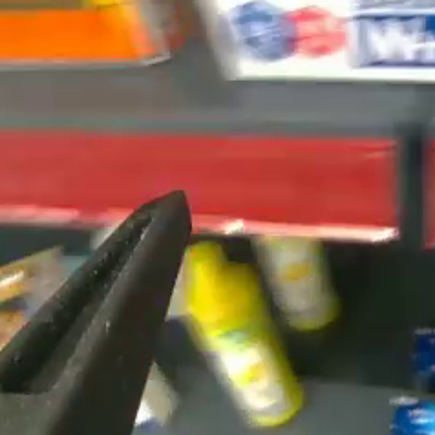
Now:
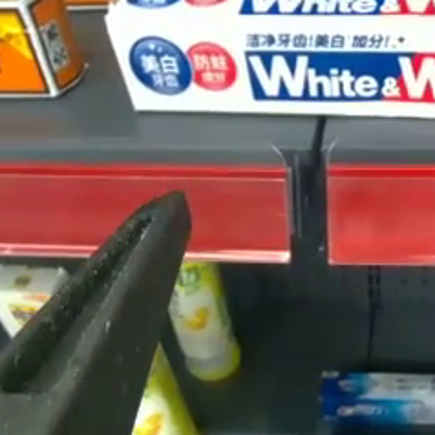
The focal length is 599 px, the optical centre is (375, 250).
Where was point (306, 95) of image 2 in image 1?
[418, 62]
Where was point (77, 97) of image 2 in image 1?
[181, 64]
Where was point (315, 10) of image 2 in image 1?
out of view
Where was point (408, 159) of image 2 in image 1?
out of view
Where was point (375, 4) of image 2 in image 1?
out of view
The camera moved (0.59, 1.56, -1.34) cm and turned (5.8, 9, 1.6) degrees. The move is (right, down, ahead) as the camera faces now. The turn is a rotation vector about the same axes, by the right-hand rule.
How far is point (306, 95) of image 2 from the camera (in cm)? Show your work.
In image 1: (418, 62)
Lens distortion: small
Corrected for the turn = (418, 62) rotated by (-5.8, -9, -1.6) degrees = (319, 127)
Disparity in y = 127 - 95 = 32 px
Pixels from centre = 127 - 250 = -123 px
Depth = (focal length * move down - pixels from centre * move ahead) / disparity = (599 * 1.56 - (-123) * (-1.34)) / 32 = (934.44 - 164.82) / 32 = 769.62 / 32 = 24.1 cm
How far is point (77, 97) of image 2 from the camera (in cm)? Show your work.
In image 1: (181, 64)
Lens distortion: small
Corrected for the turn = (181, 64) rotated by (-5.8, -9, -1.6) degrees = (73, 126)
Disparity in y = 126 - 97 = 29 px
Pixels from centre = 126 - 250 = -124 px
Depth = (focal length * move down - pixels from centre * move ahead) / disparity = (599 * 1.56 - (-124) * (-1.34)) / 29 = (934.44 - 166.16) / 29 = 768.28 / 29 = 26.5 cm
